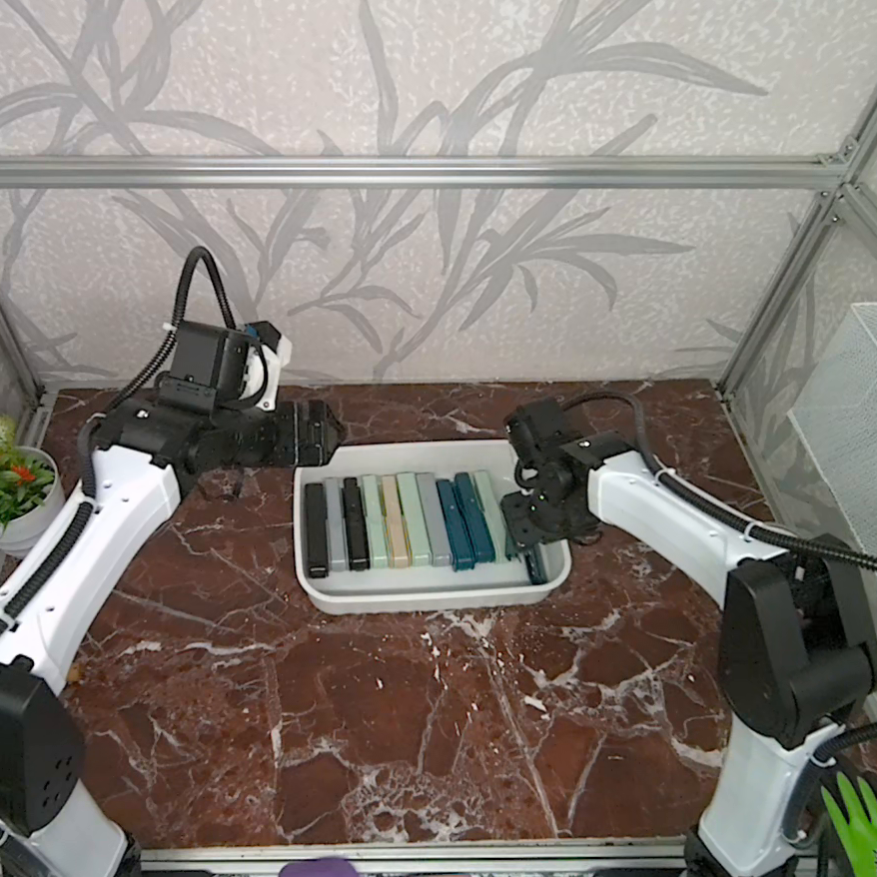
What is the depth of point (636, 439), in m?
0.683
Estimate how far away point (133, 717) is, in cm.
88.3
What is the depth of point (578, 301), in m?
1.154
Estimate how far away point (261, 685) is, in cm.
90.8
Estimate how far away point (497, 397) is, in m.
1.223
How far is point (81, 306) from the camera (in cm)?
114.5
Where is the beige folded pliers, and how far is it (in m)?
(399, 551), 0.991 m
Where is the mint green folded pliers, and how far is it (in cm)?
(377, 541), 99.9 cm
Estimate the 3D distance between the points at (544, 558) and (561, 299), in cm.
41.6
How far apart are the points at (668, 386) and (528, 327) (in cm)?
27.3
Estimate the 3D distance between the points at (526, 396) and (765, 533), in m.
0.707
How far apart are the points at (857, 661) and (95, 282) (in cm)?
103.3
